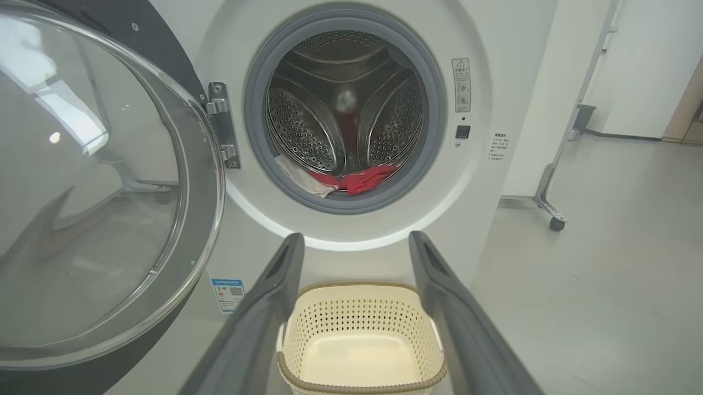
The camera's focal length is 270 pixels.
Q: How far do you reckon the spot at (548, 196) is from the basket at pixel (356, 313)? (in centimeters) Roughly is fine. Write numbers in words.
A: one hundred eighteen centimetres
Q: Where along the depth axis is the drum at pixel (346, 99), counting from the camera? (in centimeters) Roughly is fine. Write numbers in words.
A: sixty-nine centimetres
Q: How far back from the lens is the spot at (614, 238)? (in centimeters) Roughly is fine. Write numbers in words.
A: ninety-eight centimetres
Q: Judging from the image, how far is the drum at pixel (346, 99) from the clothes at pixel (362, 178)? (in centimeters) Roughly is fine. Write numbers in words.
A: twenty-nine centimetres
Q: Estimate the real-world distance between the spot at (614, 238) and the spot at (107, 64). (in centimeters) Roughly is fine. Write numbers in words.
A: one hundred forty-six centimetres
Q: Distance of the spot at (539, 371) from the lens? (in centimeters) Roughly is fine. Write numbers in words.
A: fifty-two centimetres
